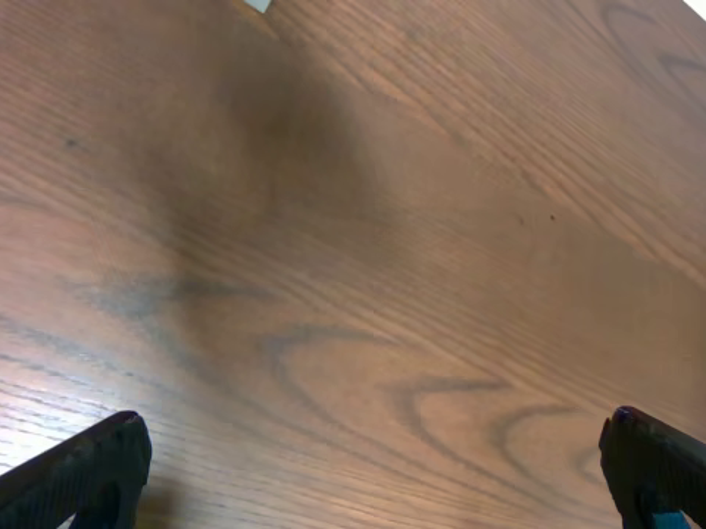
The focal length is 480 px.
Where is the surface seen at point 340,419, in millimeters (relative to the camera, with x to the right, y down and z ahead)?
(-9, 111, 343)

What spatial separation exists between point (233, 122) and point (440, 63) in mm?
194

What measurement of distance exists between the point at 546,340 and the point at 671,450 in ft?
1.23

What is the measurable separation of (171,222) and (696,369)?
54.3cm

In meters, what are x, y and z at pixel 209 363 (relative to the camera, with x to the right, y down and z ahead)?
(-0.093, 0.065, 0.315)

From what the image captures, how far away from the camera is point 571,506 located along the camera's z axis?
0.41 m

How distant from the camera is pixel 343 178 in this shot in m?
0.37

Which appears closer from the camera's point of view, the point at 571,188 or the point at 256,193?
the point at 256,193

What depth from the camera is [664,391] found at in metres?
0.47

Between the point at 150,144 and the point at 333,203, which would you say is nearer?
the point at 150,144

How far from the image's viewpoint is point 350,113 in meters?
0.38

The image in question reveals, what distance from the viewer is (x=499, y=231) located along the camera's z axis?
418 millimetres

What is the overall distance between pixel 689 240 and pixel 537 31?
0.29m

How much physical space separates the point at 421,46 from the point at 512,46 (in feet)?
0.34

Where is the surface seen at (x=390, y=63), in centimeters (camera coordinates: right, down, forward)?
(3.1, -16.7, 39.6)

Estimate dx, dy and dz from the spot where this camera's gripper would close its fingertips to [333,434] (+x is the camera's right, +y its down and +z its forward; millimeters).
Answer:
(-18, 87, 244)

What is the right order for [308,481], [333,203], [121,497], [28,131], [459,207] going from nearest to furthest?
[121,497] → [28,131] → [308,481] → [333,203] → [459,207]

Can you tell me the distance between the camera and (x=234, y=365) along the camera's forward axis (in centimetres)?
32.1

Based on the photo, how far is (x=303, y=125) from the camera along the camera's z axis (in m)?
0.36

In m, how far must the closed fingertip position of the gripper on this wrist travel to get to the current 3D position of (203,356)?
0.24

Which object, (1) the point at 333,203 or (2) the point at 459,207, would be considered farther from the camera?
(2) the point at 459,207

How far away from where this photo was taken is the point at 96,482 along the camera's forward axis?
0.08 metres

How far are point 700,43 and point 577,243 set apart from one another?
36.1 cm

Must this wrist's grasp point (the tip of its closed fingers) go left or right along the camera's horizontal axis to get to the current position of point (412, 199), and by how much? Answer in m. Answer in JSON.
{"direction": "right", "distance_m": 0.045}

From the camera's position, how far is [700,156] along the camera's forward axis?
547 mm

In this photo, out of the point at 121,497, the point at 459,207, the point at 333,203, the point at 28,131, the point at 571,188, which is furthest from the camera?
the point at 571,188

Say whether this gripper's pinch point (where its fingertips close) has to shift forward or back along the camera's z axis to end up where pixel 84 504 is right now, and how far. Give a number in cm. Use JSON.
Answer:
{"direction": "back", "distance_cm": 1.7}
